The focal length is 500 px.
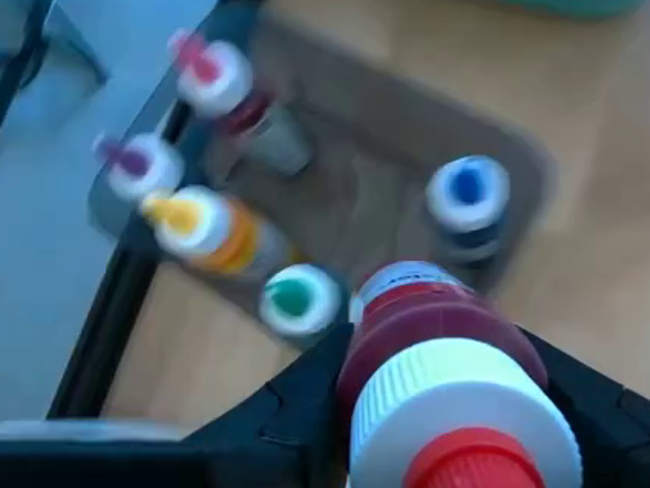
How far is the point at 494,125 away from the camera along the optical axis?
295mm

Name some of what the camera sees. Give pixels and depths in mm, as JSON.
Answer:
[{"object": "red-capped bottle", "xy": [449, 416], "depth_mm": 56}, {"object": "grey tub", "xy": [376, 186], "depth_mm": 307}]

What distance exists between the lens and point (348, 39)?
1.094ft

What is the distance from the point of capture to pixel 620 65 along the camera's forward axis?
0.28 m

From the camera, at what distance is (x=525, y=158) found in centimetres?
28.5

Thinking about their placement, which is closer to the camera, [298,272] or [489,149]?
[298,272]

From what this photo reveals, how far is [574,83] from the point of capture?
0.29 m

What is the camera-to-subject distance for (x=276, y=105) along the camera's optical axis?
10.42 inches

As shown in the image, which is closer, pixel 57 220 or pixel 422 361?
pixel 422 361

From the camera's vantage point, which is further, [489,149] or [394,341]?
[489,149]

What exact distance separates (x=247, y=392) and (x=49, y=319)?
47.77 inches

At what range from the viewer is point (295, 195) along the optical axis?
1.049ft

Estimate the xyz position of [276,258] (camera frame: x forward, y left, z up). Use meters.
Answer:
(0.275, 0.025, -0.008)

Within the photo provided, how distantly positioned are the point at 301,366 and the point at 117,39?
162.1 cm

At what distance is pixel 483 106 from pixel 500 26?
0.06 metres

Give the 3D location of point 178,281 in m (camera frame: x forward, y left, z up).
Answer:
(0.328, 0.092, -0.024)

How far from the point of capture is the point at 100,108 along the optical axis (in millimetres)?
1448

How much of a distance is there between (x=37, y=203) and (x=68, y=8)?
591 mm
